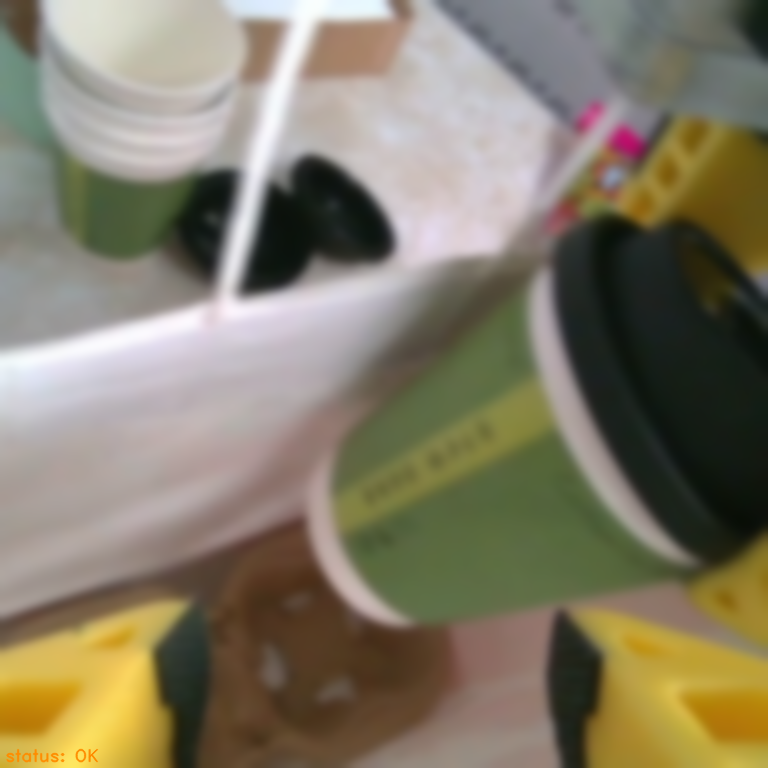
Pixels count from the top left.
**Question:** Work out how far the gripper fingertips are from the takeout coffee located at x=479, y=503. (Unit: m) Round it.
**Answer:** Approximately 0.07 m.

